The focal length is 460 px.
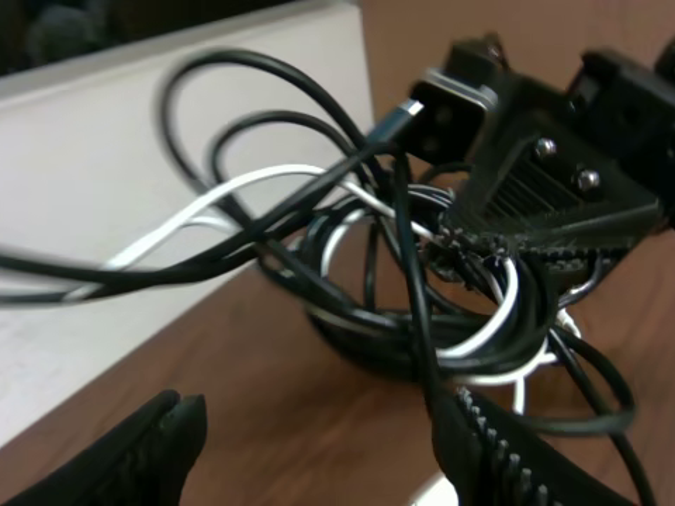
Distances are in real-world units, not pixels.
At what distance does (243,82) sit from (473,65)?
0.573 metres

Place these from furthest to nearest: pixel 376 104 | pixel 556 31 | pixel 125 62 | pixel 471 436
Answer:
pixel 376 104, pixel 556 31, pixel 125 62, pixel 471 436

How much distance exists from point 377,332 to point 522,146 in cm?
10.4

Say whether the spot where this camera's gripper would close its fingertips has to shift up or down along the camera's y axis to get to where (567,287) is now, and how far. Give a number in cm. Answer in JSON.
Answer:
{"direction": "up", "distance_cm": 2.1}

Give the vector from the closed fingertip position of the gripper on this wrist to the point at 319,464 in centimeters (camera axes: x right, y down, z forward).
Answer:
(-1.4, 18.5, 37.5)

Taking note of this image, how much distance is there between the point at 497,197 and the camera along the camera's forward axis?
0.556ft

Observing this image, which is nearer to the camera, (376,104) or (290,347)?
(290,347)

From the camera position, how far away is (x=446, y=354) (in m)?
0.127

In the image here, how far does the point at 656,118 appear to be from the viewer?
0.170 meters

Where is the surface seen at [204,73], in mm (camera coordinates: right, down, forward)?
(-194, -261, 657)

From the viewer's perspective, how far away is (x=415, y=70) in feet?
2.999

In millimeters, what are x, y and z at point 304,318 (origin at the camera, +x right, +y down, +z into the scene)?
(-49, 96, 672)

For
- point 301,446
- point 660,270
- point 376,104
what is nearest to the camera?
point 301,446

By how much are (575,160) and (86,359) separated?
626 millimetres

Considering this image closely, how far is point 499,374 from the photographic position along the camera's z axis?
0.426 feet

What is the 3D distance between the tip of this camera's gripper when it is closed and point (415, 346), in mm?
41

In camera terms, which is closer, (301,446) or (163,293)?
(301,446)

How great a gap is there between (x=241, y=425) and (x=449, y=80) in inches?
17.50

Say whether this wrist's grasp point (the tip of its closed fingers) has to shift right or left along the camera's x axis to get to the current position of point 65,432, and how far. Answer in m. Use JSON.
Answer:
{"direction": "left", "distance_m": 0.328}

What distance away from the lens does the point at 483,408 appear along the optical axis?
0.083m

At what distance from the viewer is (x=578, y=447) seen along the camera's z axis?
1.486 ft

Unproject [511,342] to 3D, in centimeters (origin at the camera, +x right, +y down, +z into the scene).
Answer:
(5.1, 2.6, 13.5)

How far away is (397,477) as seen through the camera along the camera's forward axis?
44.9cm

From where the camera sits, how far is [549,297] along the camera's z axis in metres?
0.147

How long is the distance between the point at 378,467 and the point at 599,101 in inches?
15.58

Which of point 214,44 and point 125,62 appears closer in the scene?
point 125,62

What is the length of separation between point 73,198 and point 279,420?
1.195 feet
